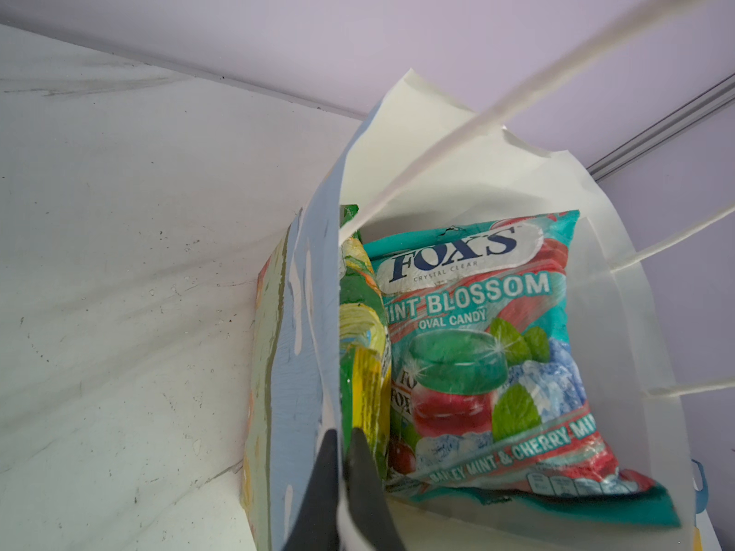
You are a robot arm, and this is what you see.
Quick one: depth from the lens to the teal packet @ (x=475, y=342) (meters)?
Its depth is about 0.16 m.
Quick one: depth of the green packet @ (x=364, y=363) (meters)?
Its depth is about 0.15 m.
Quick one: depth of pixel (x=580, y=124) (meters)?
Its depth is about 0.62 m.
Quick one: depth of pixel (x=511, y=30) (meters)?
Its depth is about 0.43 m.
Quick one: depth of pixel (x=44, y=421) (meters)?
Its depth is about 0.23 m.
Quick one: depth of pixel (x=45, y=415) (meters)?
Its depth is about 0.23 m.
